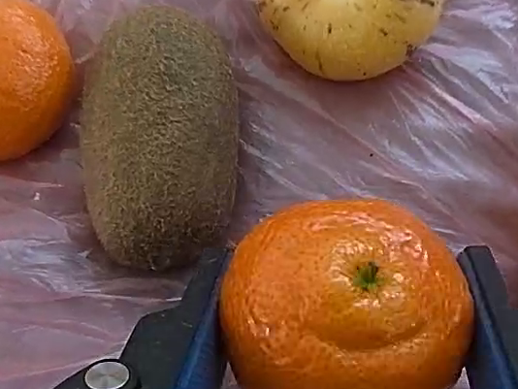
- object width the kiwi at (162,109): 0.04 meters
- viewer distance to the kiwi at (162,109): 0.14 meters
